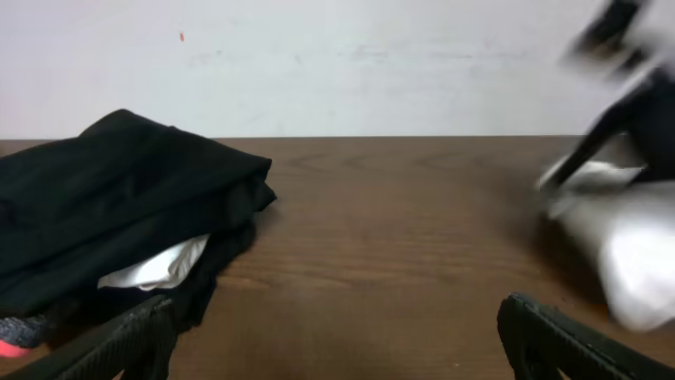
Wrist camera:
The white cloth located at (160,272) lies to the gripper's left.
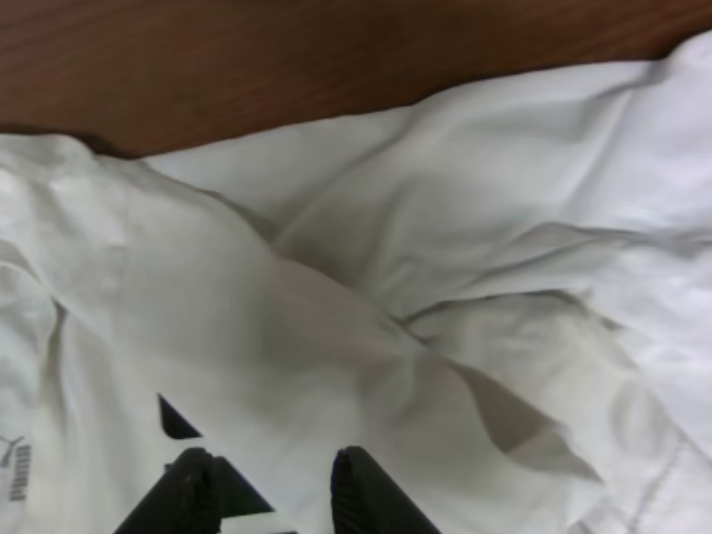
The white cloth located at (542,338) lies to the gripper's right.
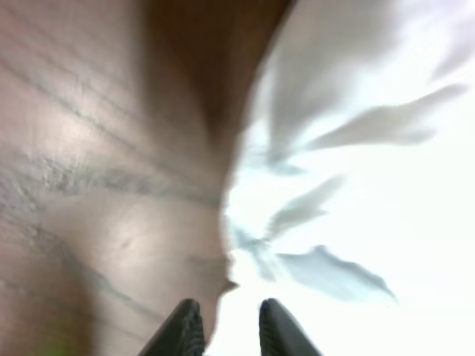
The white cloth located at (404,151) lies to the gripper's right.
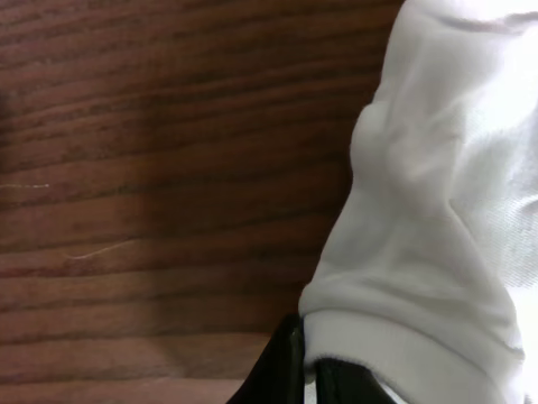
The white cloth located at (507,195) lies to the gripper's right.
